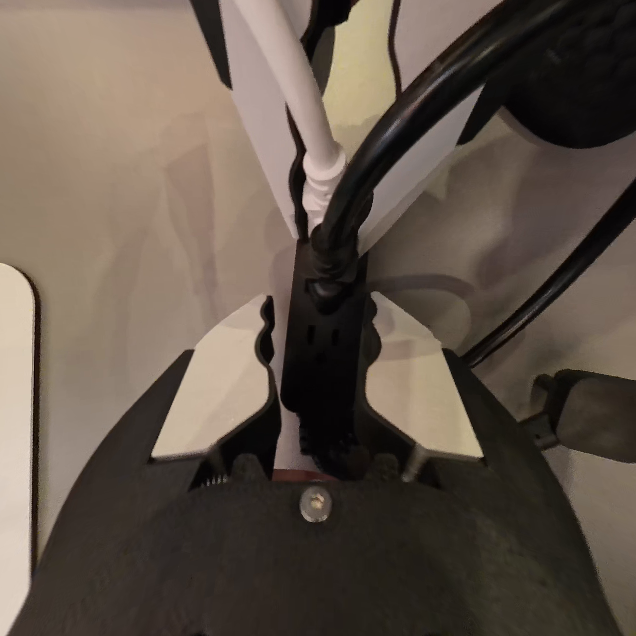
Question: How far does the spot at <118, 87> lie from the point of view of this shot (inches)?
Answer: 6.9 in.

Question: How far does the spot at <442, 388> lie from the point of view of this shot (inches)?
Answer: 3.0 in.

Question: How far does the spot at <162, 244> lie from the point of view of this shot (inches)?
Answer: 6.6 in.

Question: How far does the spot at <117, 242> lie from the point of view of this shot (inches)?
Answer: 6.7 in.

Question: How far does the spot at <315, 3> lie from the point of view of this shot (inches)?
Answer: 2.4 in.

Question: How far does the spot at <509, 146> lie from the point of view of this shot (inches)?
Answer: 6.4 in.

